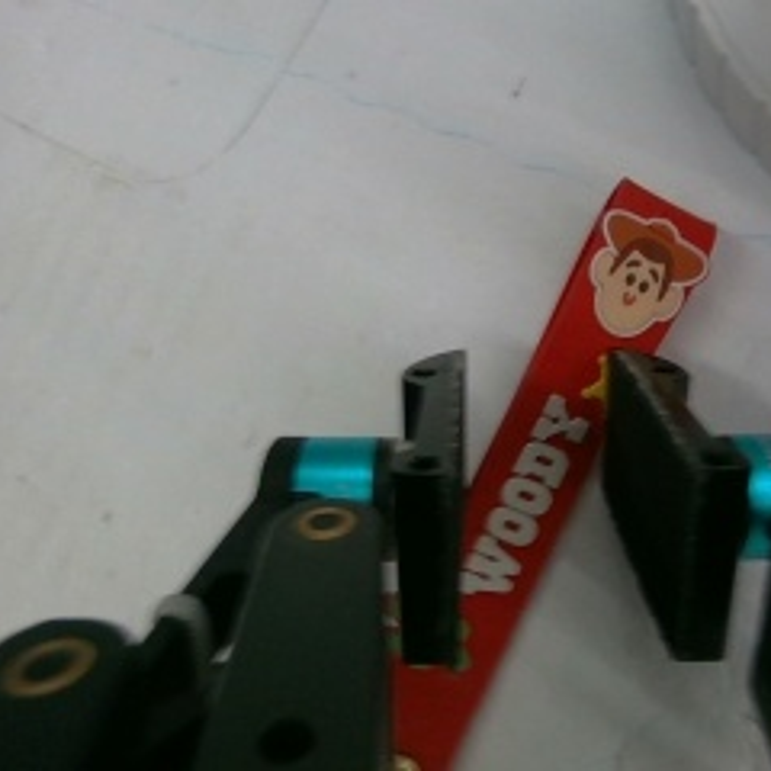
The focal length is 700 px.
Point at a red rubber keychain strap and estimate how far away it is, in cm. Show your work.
Location: (644, 261)
Edge pixels: (485, 458), (573, 504)
Span in the image = sqrt((573 - 485)^2 + (504 - 458)^2) = 99 px
Physical span ≈ 1.5 cm
Distance from the camera = focal length * physical span / span in the image = 700 * 1.5 / 99 = 10.6 cm
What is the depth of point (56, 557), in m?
0.14
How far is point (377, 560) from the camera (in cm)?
6.4
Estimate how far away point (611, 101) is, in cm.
12.4
